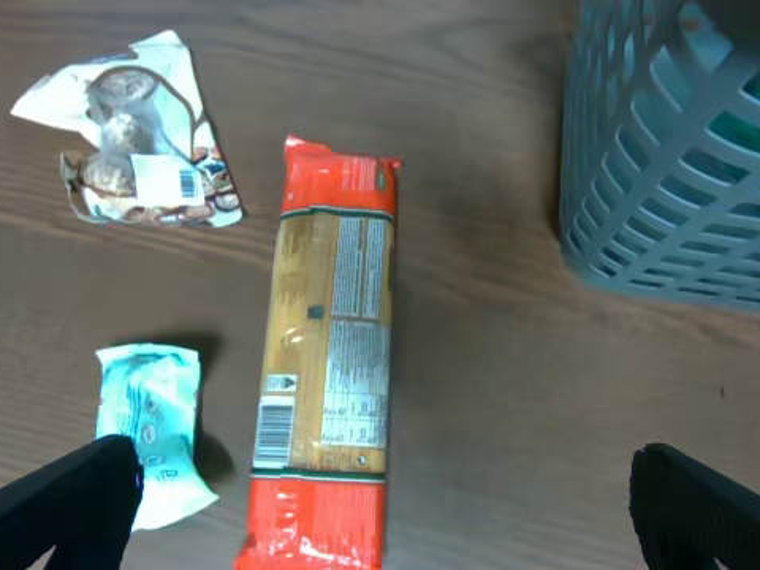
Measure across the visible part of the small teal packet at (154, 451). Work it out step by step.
Actual size ~ 11.5 cm
Edge pixels: (140, 344), (164, 526)
Apparent size = sqrt((164 - 140)**2 + (526 - 344)**2) = 184 px
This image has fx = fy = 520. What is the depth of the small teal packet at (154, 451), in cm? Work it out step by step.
Depth = focal length * actual size / apparent size = 520 * 11.5 / 184 = 32.5 cm
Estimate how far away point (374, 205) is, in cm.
37.7
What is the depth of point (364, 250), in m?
0.365
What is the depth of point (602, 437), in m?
0.351
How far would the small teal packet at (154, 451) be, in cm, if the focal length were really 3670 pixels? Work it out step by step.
Depth = focal length * actual size / apparent size = 3670 * 11.5 / 184 = 229.4 cm
